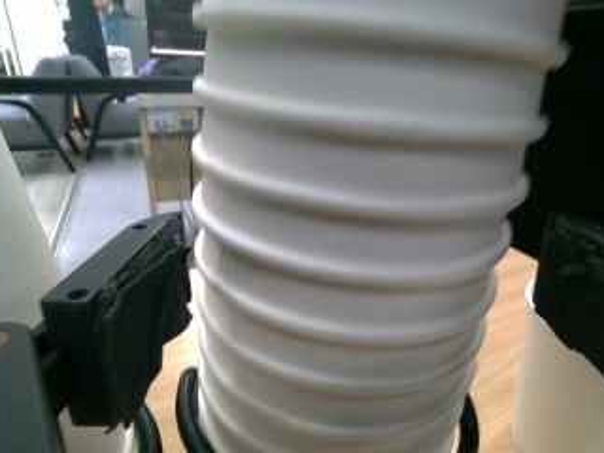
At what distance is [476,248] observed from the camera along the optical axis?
86 millimetres

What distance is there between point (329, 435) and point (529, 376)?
0.640 feet

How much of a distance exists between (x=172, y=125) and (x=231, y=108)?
148.7cm

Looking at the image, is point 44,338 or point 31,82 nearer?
point 44,338

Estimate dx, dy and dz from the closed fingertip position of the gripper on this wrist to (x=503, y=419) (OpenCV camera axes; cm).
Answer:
(12.9, 13.1, 17.1)

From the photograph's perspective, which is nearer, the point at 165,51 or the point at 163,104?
the point at 163,104

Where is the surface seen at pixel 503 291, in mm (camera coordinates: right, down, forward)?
(223, 72, 442)

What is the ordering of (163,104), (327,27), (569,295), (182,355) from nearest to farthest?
(327,27)
(569,295)
(182,355)
(163,104)

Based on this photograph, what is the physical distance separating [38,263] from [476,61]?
0.09m

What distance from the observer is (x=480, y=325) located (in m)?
0.09

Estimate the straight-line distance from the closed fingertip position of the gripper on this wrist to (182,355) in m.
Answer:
0.27

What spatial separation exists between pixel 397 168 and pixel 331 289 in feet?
0.09

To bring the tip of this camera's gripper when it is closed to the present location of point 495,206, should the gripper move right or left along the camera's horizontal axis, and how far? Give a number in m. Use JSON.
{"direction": "right", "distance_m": 0.025}

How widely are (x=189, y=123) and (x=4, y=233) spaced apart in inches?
58.75

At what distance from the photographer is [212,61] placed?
0.266 ft

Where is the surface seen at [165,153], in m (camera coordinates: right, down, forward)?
(-0.489, -0.261, 1.495)

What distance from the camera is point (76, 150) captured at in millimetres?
3341

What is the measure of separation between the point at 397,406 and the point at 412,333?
22 mm

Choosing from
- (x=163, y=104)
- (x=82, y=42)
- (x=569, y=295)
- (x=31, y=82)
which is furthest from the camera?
(x=82, y=42)

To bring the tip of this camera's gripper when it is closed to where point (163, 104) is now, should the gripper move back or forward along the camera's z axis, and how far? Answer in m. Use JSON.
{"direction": "forward", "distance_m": 1.315}

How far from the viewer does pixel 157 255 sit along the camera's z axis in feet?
0.29

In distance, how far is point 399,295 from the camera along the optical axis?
84mm

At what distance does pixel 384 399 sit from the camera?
94mm

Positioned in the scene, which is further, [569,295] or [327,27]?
[569,295]

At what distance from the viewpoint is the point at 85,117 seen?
3360 mm

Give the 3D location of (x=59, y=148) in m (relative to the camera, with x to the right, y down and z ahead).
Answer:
(-1.706, -0.553, 2.954)

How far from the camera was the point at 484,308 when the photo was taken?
9.7cm
